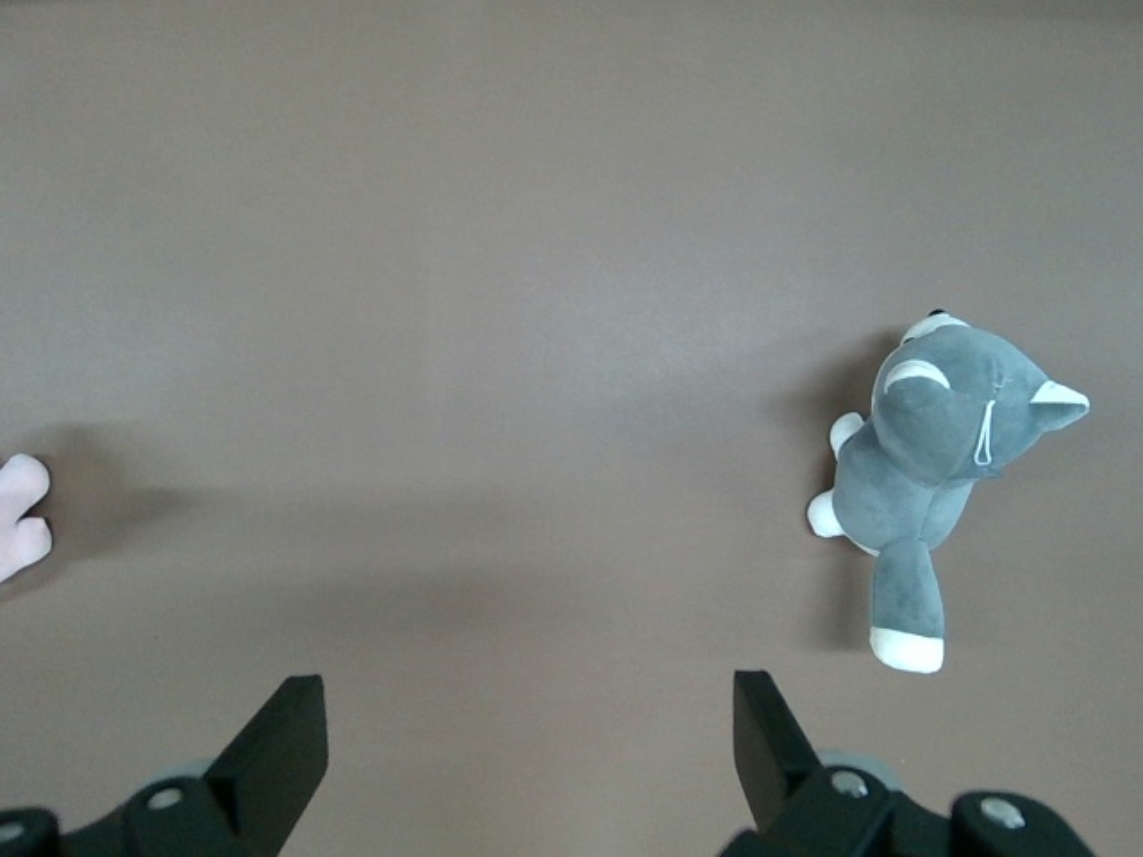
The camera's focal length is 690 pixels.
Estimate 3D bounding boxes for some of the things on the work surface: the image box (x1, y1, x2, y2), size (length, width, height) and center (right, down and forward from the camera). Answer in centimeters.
- gray plush toy: [807, 311, 1089, 673]; [25.6, 12.5, 15.5]; [25.4, 4.2, 54.2] cm

